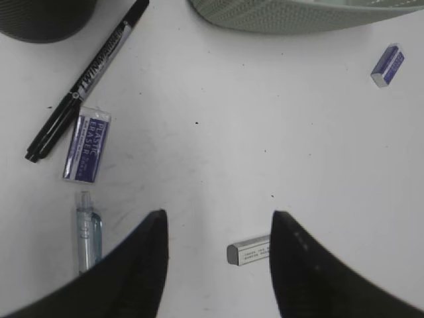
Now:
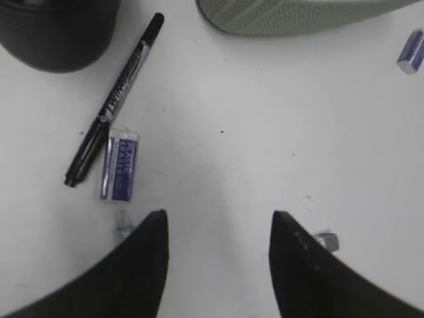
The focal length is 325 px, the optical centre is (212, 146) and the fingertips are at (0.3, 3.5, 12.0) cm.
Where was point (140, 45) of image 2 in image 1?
[122, 24]
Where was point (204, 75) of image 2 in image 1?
[185, 64]
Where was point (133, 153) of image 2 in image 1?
[103, 134]
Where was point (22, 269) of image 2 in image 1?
out of view
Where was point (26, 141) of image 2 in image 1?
out of view
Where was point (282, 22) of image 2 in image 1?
[268, 20]
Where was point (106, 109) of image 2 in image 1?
[79, 86]
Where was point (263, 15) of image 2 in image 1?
[250, 10]
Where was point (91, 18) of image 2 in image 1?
out of view
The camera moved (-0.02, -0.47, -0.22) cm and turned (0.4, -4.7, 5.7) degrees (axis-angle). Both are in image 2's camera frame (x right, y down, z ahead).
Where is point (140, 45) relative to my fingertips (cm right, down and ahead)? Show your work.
In image 1: (122, 24)
Lens distortion: small
Corrected for the turn = (122, 24) rotated by (-0.4, 4.7, -5.7) degrees = (139, 37)
Shift in y = 37 - 45 = -8 px, too small to triangulate
Estimated depth: about 24.0 cm
Right of the camera = (x - centre x) * depth / focal length = (140 - 212) * 24.0 / 325 = -5.3 cm
Down from the camera = (y - centre y) * depth / focal length = (45 - 146) * 24.0 / 325 = -7.5 cm
Offset = (right, down, depth) - fingertips = (-5.3, -7.5, 24.0) - (0.3, 3.5, 12.0) = (-5.6, -11.0, 12.0) cm
If I closed now, would that point be between the fingertips? no
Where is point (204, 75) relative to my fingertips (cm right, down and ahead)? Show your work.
In image 1: (185, 64)
Lens distortion: small
Corrected for the turn = (185, 64) rotated by (-0.4, 4.7, -5.7) degrees = (204, 69)
Shift in y = 69 - 75 = -6 px, too small to triangulate
Estimated depth: about 26.2 cm
Right of the camera = (x - centre x) * depth / focal length = (204 - 212) * 26.2 / 325 = -0.6 cm
Down from the camera = (y - centre y) * depth / focal length = (75 - 146) * 26.2 / 325 = -5.7 cm
Offset = (right, down, depth) - fingertips = (-0.6, -5.7, 26.2) - (0.3, 3.5, 12.0) = (-0.9, -9.2, 14.2) cm
If I closed now, would that point be between the fingertips? no
